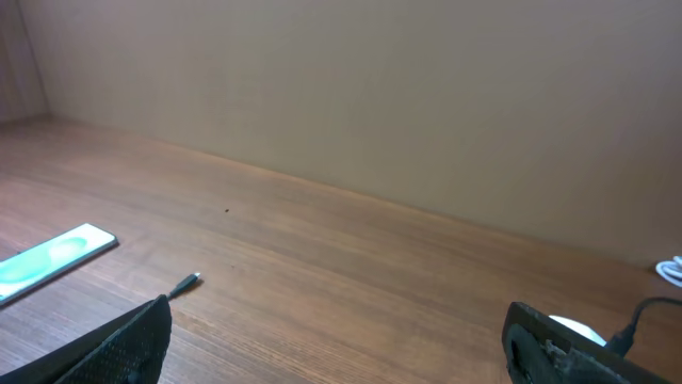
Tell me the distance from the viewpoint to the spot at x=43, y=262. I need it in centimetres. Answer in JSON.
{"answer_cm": 41.5}
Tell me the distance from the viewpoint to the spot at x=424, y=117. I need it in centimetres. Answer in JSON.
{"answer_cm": 57.1}
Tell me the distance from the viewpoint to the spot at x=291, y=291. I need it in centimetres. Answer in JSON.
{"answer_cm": 42.5}
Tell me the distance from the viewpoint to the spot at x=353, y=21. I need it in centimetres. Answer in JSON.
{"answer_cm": 54.9}
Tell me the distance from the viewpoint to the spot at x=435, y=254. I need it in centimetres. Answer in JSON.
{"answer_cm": 52.0}
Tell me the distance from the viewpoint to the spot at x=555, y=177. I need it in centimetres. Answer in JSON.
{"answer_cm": 53.7}
